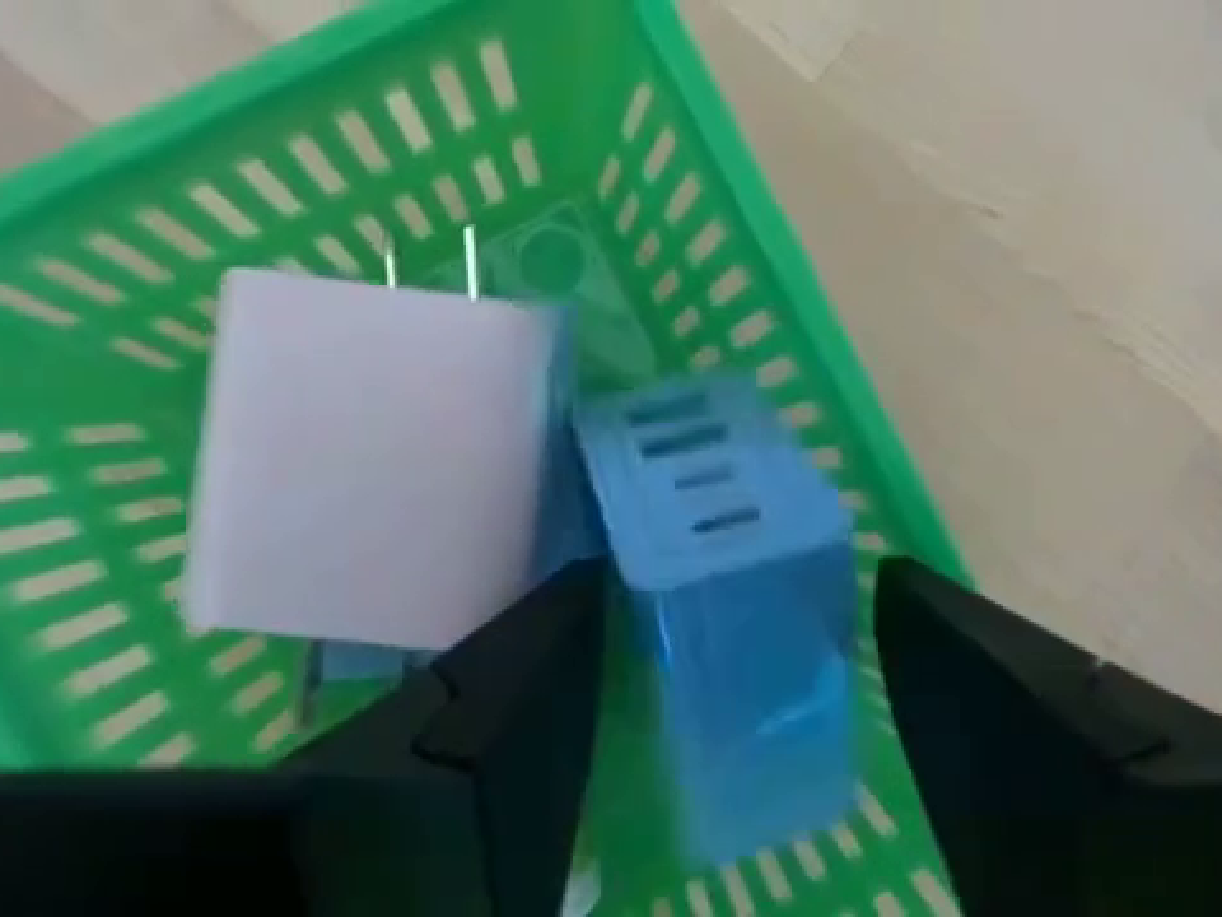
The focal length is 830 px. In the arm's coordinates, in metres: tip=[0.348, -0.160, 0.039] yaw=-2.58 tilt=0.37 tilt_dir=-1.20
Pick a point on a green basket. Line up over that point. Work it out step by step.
Green basket: pixel (726, 207)
Going straight down, the gripper lands at: (751, 593)
Error right in the image ≈ -0.004 m
Error up in the image ≈ 0.051 m
Image right, in the arm's axes = (cos(yaw), sin(yaw)) = (cos(-2.58), sin(-2.58)) = (-0.846, -0.533)
Image up, in the arm's axes = (-sin(yaw), cos(yaw)) = (0.533, -0.846)
Move = error right × image right + error up × image up = -0.004 × (-0.846, -0.533) + 0.051 × (0.533, -0.846) = (0.031, -0.041) m
New position = tip + move = (0.348, -0.160) + (0.031, -0.041) = (0.379, -0.201) m
Distance to move = √(0.031² + (-0.041)²) = 0.051 m
Lined up before the move (within 0.02 m)? 0.051 ≥ 0.02, so no
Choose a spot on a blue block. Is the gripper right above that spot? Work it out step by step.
Blue block: pixel (721, 612)
Going straight down, the gripper lands at: (751, 593)
Error right in the image ≈ -0.006 m
Error up in the image ≈ 0.000 m
Image right, in the arm's axes = (cos(yaw), sin(yaw)) = (cos(-2.58), sin(-2.58)) = (-0.846, -0.533)
Image up, in the arm's axes = (-sin(yaw), cos(yaw)) = (0.533, -0.846)
Move = error right × image right + error up × image up = -0.006 × (-0.846, -0.533) + 0.000 × (0.533, -0.846) = (0.005, 0.003) m
New position = tip + move = (0.348, -0.160) + (0.005, 0.003) = (0.353, -0.157) m
Distance to move = √(0.005² + 0.003²) = 0.006 m
Lined up (within 0.02 m)? 0.006 < 0.02, so yes
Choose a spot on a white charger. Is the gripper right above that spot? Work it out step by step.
White charger: pixel (370, 485)
Going straight down, the gripper lands at: (751, 593)
Error right in the image ≈ -0.048 m
Error up in the image ≈ 0.015 m
Image right, in the arm's axes = (cos(yaw), sin(yaw)) = (cos(-2.58), sin(-2.58)) = (-0.846, -0.533)
Image up, in the arm's axes = (-sin(yaw), cos(yaw)) = (0.533, -0.846)
Move = error right × image right + error up × image up = -0.048 × (-0.846, -0.533) + 0.015 × (0.533, -0.846) = (0.049, 0.013) m
New position = tip + move = (0.348, -0.160) + (0.049, 0.013) = (0.397, -0.147) m
Distance to move = √(0.049² + 0.013²) = 0.051 m
Lined up (within 0.02 m)? 0.051 ≥ 0.02, so no
